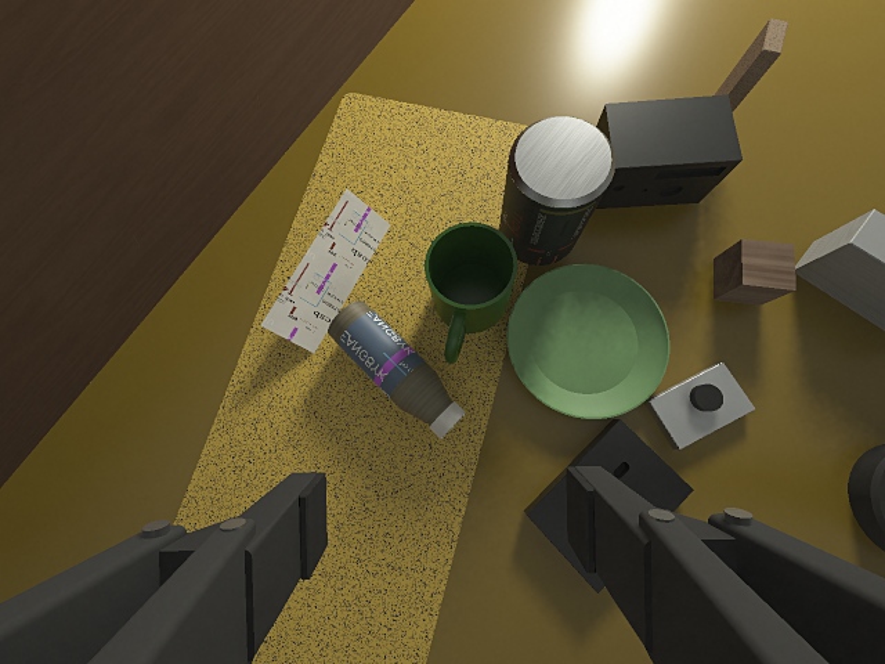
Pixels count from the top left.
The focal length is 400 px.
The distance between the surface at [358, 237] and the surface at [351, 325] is 10cm.
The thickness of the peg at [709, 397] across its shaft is 2cm.
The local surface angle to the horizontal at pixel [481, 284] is 0 degrees.
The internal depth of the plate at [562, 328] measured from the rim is 1cm.
